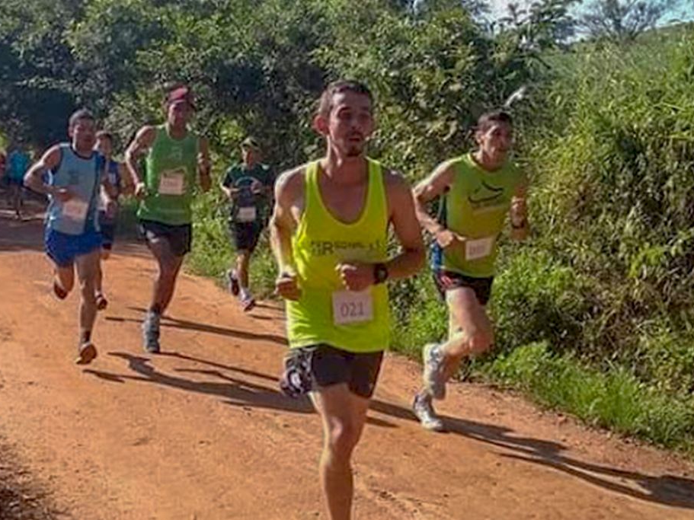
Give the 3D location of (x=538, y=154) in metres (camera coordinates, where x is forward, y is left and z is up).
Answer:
(9.94, -1.64, 0.90)

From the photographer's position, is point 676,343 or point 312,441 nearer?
point 312,441

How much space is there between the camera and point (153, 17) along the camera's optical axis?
22264 millimetres

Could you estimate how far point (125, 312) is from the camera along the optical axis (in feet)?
37.0

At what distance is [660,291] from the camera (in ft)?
27.4

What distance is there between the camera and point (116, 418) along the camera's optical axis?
23.6 ft

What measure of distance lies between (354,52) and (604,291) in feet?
15.4

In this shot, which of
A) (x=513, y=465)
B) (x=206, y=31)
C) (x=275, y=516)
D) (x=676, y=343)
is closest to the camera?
(x=275, y=516)

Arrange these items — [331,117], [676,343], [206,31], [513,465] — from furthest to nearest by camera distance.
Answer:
[206,31]
[676,343]
[513,465]
[331,117]

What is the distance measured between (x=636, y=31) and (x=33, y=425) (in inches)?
299

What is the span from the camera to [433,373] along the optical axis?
7.28 meters

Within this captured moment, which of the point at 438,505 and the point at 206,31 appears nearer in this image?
the point at 438,505

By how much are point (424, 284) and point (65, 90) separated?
60.1 feet

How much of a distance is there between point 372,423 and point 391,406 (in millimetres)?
519

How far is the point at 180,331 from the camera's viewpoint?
33.7ft

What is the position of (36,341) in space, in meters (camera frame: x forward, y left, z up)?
(9.47, 2.55, -0.67)

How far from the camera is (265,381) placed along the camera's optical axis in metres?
8.50

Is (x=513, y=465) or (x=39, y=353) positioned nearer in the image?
(x=513, y=465)

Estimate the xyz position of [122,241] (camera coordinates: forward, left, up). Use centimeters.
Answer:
(1931, 376, 31)

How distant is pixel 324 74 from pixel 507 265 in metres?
6.59

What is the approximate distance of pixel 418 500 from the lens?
5.95m

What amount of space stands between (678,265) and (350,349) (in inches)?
169

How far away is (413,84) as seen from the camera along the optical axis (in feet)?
36.1
